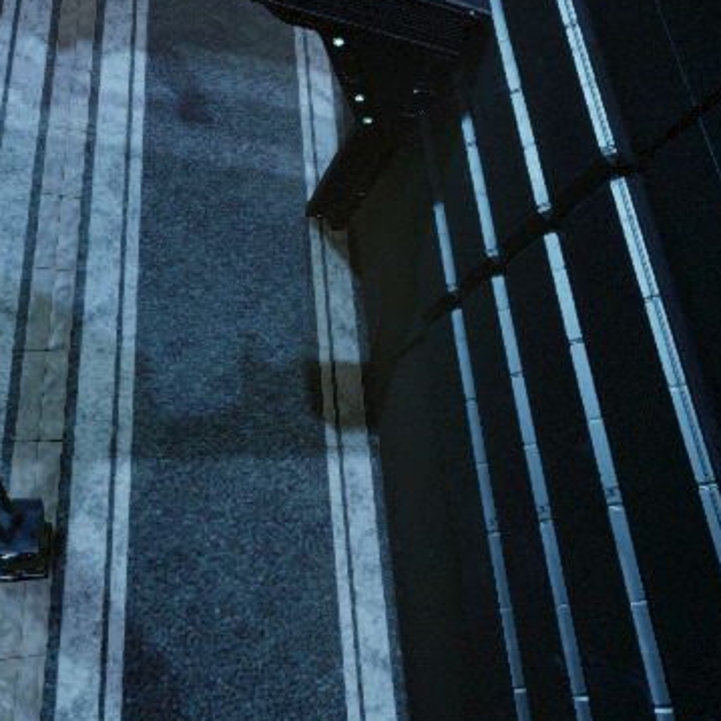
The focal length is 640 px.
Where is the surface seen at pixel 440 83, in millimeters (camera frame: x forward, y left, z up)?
(8192, -1060, 3638)

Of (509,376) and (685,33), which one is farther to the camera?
(509,376)

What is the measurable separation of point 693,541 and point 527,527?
1.96 metres

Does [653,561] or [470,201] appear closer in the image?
[653,561]

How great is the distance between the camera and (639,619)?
5.16 m

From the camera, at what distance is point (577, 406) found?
5.84 metres

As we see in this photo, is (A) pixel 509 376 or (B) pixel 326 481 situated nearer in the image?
(A) pixel 509 376

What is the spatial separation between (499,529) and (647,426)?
2478mm

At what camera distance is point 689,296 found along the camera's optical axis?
16.4 feet

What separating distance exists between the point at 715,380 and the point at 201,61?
10514 mm

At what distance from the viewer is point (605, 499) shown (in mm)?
5494

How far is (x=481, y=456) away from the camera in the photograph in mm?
7334

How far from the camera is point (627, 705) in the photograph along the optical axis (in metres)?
5.22

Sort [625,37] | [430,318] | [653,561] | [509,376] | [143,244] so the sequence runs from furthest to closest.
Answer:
[143,244] > [430,318] > [509,376] > [625,37] > [653,561]

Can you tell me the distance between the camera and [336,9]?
705 centimetres

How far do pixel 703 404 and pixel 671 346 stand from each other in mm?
498

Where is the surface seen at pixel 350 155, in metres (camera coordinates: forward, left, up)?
(9.83, 0.14, 3.20)

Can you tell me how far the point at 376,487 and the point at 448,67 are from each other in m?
6.12

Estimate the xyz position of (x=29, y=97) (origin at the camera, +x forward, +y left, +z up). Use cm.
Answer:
(1011, 520, 417)

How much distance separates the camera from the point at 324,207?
11.2 m

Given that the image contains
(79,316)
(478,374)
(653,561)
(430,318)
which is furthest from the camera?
(79,316)

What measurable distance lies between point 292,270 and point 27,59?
540 centimetres

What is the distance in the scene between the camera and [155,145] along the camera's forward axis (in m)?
10.7
